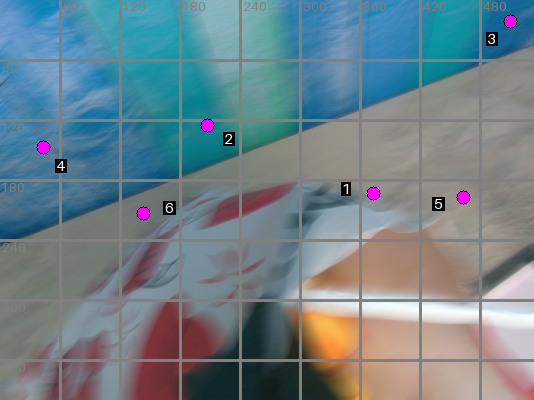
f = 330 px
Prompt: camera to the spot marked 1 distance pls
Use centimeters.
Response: 38.7 cm

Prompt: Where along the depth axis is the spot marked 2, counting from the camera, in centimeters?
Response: 42.4 cm

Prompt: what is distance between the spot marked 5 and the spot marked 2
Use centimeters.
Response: 32.0 cm

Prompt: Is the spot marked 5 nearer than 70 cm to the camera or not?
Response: Yes

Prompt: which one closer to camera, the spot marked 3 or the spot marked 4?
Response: The spot marked 4

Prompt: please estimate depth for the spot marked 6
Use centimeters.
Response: 42.5 cm

